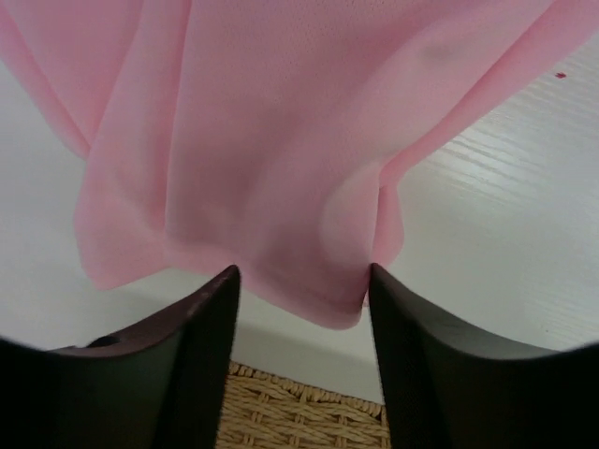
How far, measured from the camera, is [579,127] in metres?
0.16

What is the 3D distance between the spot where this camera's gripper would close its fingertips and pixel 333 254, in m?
0.02

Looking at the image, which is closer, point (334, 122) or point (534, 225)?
point (334, 122)

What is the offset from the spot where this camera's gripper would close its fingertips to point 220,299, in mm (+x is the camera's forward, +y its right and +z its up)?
(-34, -25, -5)

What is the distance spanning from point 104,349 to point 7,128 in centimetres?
21.1

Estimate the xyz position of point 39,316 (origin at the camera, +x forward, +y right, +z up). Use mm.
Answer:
(300, -219, -75)

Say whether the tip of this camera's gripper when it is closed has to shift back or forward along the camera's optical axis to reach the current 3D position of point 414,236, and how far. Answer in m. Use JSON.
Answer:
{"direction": "forward", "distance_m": 0.051}

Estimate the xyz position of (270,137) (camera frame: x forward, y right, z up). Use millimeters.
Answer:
(149, -14, 36)

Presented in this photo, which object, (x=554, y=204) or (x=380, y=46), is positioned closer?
(x=380, y=46)

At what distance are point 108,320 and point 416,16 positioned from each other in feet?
0.95

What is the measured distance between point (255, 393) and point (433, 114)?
0.23 metres

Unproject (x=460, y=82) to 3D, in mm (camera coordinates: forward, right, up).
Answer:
(133, 57, 52)

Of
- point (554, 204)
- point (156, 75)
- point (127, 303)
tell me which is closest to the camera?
point (156, 75)

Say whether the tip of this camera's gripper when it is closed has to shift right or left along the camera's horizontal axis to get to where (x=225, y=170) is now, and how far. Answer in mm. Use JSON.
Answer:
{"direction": "left", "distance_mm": 33}

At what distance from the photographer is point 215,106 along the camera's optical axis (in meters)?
0.15

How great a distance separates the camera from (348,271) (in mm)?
157

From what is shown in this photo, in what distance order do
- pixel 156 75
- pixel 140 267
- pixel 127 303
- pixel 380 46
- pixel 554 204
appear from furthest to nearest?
pixel 127 303 > pixel 140 267 > pixel 554 204 > pixel 156 75 > pixel 380 46

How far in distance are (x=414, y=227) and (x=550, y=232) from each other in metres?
0.07

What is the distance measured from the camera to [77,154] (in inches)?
8.19

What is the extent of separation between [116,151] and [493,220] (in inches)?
7.36

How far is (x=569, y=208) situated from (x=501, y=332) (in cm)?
8.9

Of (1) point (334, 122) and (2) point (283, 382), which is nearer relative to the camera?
(1) point (334, 122)

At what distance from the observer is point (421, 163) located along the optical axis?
0.18m

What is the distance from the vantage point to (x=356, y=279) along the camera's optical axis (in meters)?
0.16

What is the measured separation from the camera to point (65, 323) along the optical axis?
11.76 inches

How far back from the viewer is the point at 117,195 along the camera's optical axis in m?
0.18

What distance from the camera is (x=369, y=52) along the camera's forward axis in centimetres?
12.7
